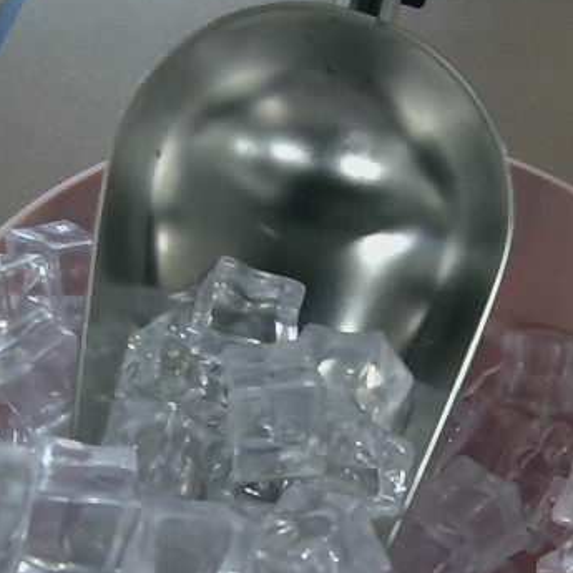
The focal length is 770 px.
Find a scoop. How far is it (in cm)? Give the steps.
Pixel: (308, 145)
Opposite edges: (106, 173), (511, 233)
Size in pixels = sqrt((511 - 106)^2 + (233 - 173)^2) = 409 px
Real size ≈ 9.8 cm
Distance from the camera = focal length * real size / size in pixels = 770 * 9.8 / 409 = 18.4 cm
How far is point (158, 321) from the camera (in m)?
0.180
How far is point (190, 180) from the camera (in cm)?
19.1
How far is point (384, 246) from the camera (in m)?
0.198
